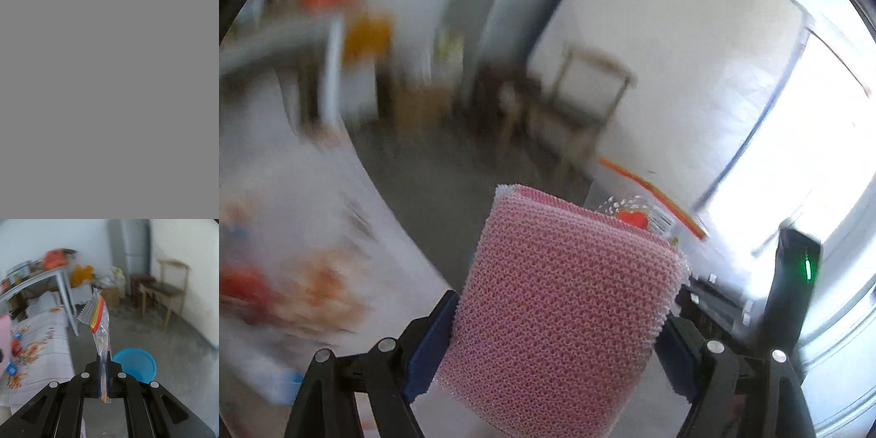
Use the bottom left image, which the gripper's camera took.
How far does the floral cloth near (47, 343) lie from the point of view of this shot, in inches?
13.0
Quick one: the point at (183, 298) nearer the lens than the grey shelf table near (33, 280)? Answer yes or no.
no
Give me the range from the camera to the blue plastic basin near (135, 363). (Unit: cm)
66.6
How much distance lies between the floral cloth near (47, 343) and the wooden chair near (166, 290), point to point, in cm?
106.5
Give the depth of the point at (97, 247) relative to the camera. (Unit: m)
1.620
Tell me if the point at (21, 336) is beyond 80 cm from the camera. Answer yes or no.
no
